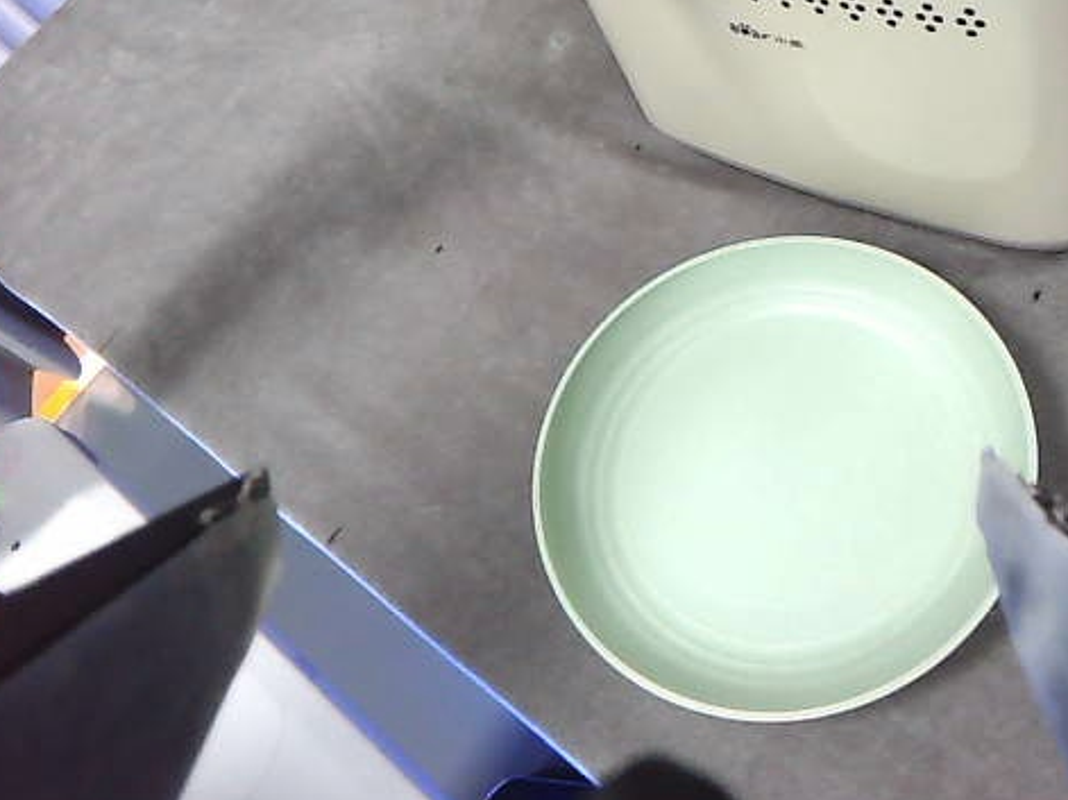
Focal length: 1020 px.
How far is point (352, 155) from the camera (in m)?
0.614
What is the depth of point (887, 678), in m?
0.354
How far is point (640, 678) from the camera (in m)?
0.378
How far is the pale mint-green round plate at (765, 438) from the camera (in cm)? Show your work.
Real span ≈ 19.8 cm
Edges: (704, 710), (856, 245)
Span in pixels = √((856 - 704)² + (710 - 245)²) = 489 px
Depth = focal length · real span / span in pixels = 1020 · 19.8 / 489 = 41.3 cm
